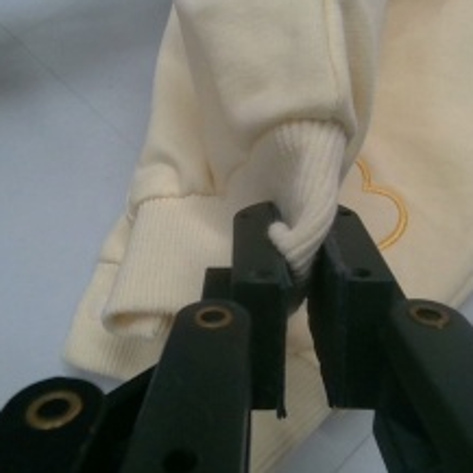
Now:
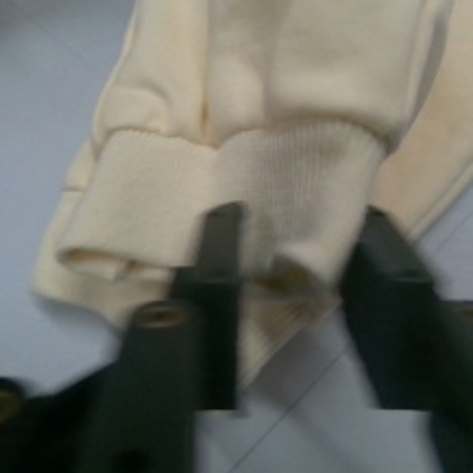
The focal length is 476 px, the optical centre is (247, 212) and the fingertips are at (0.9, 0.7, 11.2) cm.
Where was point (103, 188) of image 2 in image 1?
[137, 254]
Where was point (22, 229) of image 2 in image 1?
[54, 297]
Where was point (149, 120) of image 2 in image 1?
[166, 188]
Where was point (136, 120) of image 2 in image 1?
[156, 190]
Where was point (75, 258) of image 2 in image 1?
[120, 323]
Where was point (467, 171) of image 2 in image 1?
out of view
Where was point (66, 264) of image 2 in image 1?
[111, 330]
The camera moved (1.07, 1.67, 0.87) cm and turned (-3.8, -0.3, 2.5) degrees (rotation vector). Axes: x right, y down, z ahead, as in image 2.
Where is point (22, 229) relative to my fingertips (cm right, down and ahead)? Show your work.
Match in image 1: (54, 297)
Lens distortion: small
Corrected for the turn = (54, 297) rotated by (3.8, 0.3, -2.5) degrees = (62, 273)
Parallax in y = 273 − 229 = 44 px
Pixels from centre = 273 − 212 = 61 px
Depth = (focal length × move down − pixels from centre × move ahead) / parallax = (476 × 1.67 − 61 × 0.87) / 44 = (794.92 − 53.07) / 44 = 741.85 / 44 = 16.9 cm
Right of the camera = (x − centre x) × depth / focal length = (22 − 247) × 16.9 / 476 = -8.0 cm
Down from the camera = (y − centre y) × depth / focal length = (229 − 212) × 16.9 / 476 = 0.6 cm
From the fingertips = (right, down, depth) − fingertips = (-8.0, 0.6, 16.9) − (0.9, 0.7, 11.2) = (-8.9, -0.1, 5.7) cm
Between the fingers? no
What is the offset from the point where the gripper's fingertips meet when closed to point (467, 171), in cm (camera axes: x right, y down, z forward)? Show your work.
Match in image 1: out of view, so can't triangulate
Depth ≈ 15.4 cm
Right of the camera = (x − centre x) × depth / focal length = (467 − 247) × 15.4 / 476 = 7.1 cm
Down from the camera = (y − centre y) × depth / focal length = (171 − 212) × 15.4 / 476 = -1.3 cm
From the fingertips = (right, down, depth) − fingertips = (7.1, -1.3, 15.4) − (0.9, 0.7, 11.2) = (6.2, -2.0, 4.2) cm
Between the fingers? no
